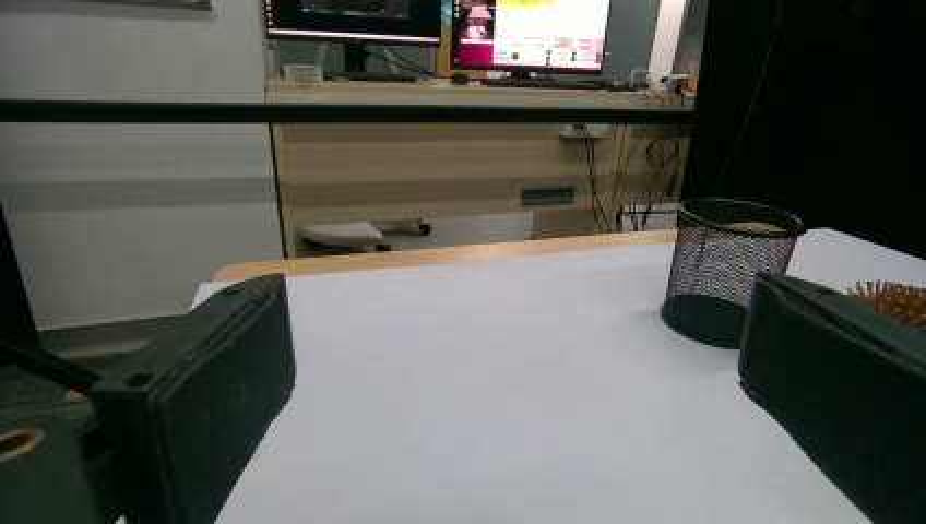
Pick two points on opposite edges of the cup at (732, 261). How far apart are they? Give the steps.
Physical span ≈ 12.6 cm
Edges: (716, 346), (744, 202)
Span in pixels = √((744 − 716)² + (346 − 202)²) = 147 px
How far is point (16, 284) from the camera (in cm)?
118.3
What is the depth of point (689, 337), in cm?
38.3
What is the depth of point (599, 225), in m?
1.809
